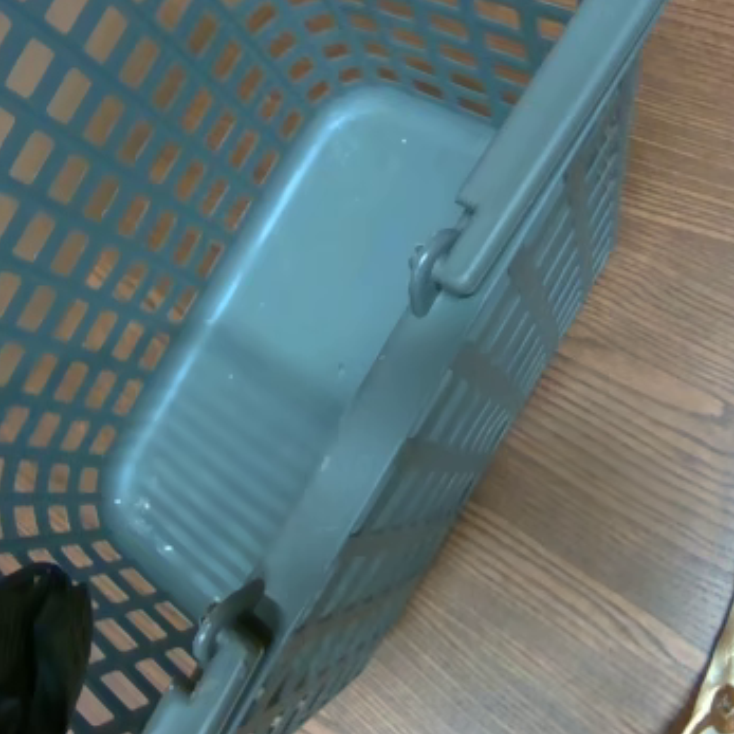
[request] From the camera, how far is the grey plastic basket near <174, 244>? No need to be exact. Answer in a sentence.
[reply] The grey plastic basket near <174, 244> lies at roughly 44cm from the camera.
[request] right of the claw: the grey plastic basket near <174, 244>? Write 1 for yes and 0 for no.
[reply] 0
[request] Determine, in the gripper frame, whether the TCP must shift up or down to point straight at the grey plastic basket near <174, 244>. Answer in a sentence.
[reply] To aim directly at the grey plastic basket near <174, 244>, the end effector must shift, in its own frame, down.
